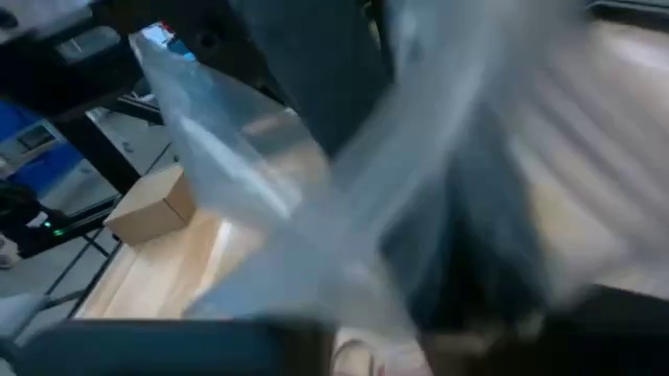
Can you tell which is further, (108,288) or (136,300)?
(108,288)

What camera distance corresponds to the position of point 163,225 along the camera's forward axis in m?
0.455

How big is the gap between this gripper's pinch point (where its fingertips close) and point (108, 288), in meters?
0.438

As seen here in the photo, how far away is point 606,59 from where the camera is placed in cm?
35.9

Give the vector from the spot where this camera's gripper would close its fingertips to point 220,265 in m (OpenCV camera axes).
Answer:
(-0.133, 0.061, 0.245)

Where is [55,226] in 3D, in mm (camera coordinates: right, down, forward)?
(-516, 66, 616)

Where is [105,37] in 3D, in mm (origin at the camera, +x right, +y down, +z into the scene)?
(-63, -42, 91)

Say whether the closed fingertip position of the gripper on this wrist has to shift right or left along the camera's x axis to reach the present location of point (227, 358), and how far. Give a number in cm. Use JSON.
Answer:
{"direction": "left", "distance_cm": 2.2}

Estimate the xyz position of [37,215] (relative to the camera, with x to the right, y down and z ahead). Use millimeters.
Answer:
(-547, 47, 612)

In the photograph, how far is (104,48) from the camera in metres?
0.092

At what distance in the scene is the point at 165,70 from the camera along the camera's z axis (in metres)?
0.091

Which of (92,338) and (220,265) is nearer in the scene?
(92,338)

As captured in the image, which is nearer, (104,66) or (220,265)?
(104,66)

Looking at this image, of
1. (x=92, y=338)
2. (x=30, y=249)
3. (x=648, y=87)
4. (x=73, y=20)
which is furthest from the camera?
(x=30, y=249)

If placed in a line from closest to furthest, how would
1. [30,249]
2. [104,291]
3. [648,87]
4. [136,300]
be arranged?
[648,87] → [136,300] → [104,291] → [30,249]

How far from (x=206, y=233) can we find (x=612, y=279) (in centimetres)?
39.4

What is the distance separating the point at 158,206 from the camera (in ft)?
1.433

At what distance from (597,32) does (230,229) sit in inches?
19.96

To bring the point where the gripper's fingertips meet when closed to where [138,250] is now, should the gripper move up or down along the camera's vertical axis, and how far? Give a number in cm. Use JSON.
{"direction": "down", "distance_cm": 6.4}

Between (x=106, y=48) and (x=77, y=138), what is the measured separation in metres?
0.510

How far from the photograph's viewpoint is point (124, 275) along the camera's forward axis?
42.5cm

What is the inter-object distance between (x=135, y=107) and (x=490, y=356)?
21.40 inches

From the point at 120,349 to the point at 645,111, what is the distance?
379 millimetres

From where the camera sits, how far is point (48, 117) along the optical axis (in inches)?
3.78

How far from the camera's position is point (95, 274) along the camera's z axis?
1.504ft

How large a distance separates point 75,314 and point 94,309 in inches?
1.24

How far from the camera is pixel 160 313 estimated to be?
1.097 feet
